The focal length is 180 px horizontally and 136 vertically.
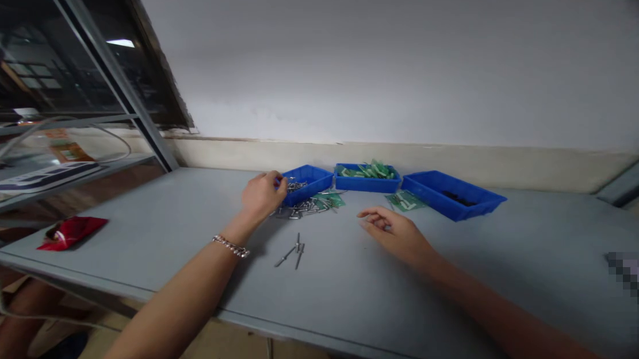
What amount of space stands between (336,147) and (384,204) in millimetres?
214

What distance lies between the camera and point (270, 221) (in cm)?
34.0

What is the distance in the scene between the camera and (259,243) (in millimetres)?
293

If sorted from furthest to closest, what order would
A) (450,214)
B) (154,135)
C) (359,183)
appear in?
(154,135), (359,183), (450,214)

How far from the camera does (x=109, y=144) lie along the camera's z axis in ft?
1.895

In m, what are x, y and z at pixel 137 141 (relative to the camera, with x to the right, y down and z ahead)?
(-0.645, -0.175, 0.557)

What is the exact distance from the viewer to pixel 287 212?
36.5 cm

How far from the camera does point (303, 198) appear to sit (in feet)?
1.290

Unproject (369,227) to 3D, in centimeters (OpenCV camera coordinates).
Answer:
(7.0, 8.8, 26.8)

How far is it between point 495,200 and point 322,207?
318 mm

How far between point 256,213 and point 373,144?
0.350 meters

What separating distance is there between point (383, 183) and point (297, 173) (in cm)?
20.9

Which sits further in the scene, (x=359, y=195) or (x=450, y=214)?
(x=359, y=195)

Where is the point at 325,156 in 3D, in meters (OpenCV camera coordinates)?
(0.014, -0.082, 0.480)

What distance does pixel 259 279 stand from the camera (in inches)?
9.69

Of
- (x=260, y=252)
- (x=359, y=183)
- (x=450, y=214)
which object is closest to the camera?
(x=260, y=252)

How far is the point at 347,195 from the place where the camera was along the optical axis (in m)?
0.425

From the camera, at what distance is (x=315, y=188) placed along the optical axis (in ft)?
1.349

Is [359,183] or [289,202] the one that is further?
[359,183]

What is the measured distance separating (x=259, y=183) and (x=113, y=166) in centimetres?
50.8

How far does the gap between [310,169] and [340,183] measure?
9.7 centimetres

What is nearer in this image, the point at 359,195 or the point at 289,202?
the point at 289,202

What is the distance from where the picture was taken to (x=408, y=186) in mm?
428
